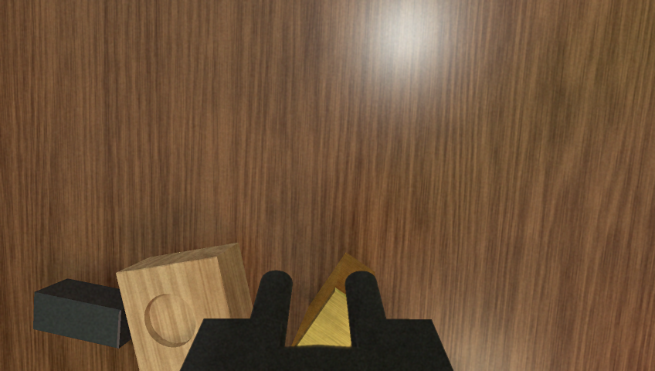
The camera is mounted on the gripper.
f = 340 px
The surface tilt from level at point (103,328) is 0 degrees.
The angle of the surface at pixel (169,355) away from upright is 90 degrees.
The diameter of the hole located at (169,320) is 3 centimeters.
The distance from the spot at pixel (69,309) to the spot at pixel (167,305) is 6 centimeters.
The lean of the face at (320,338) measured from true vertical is 90 degrees.
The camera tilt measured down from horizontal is 80 degrees.
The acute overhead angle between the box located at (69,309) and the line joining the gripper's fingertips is 7 degrees.
